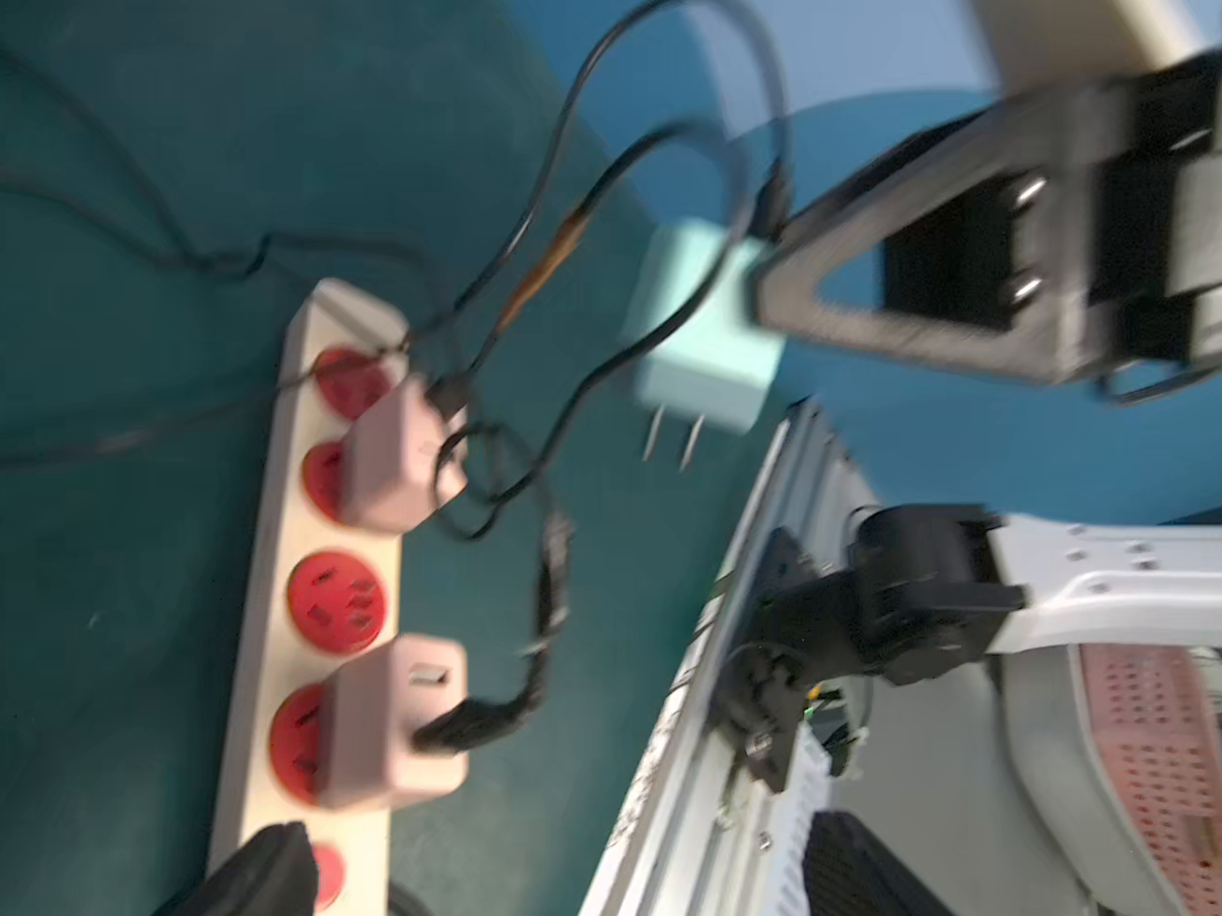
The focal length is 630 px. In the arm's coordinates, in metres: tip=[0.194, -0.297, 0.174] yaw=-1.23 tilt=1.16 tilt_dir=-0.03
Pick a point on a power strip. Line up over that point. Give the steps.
Power strip: at (321, 612)
Going straight down, the gripper lands at: (235, 846)
Error right in the picture ≈ 0.002 m
Error up in the picture ≈ 0.064 m
Picture right, in the arm's axes = (cos(yaw), sin(yaw)) = (cos(-1.23), sin(-1.23)) = (0.334, -0.942)
Picture up, in the arm's axes = (-sin(yaw), cos(yaw)) = (0.942, 0.334)
Move = error right * picture right + error up * picture up = 0.002 * (0.334, -0.942) + 0.064 * (0.942, 0.334) = (0.061, 0.019) m
Target = tip + move = (0.194, -0.297) + (0.061, 0.019) = (0.255, -0.278) m
Distance to move = sqrt(0.061^2 + 0.019^2) = 0.064 m
Lined up to begin with (within 0.02 m)? 0.064 >= 0.02, so no
